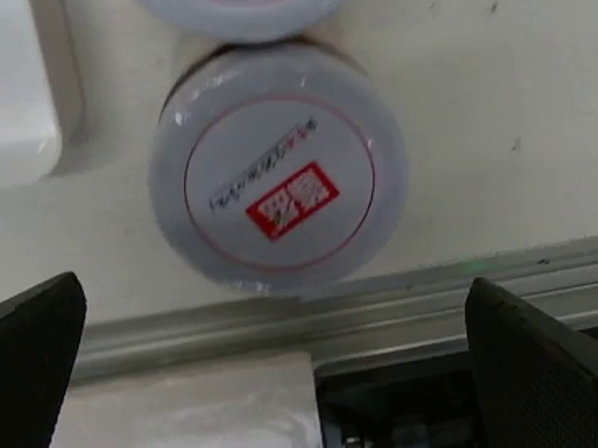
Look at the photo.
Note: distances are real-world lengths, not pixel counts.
[INFO] est. distance the point at (431,310) to the point at (452,242): 3.7 centimeters
[INFO] the point at (526,347) camera depth: 10.9 centimeters
[INFO] estimated 3D distance, the point at (344,253) to the point at (421,222): 11.6 centimeters
[INFO] the point at (505,266) camera distance: 28.4 centimeters
